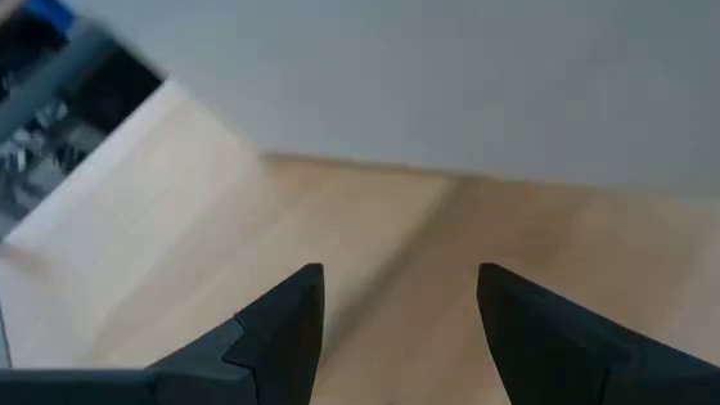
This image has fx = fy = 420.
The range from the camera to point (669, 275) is 21.7 centimeters.
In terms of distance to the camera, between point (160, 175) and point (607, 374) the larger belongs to point (160, 175).
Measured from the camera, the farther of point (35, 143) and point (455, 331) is point (35, 143).
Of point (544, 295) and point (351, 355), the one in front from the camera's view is point (544, 295).
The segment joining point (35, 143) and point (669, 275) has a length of 315.9 centimeters.
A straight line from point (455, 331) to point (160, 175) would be 18.4 centimeters long.
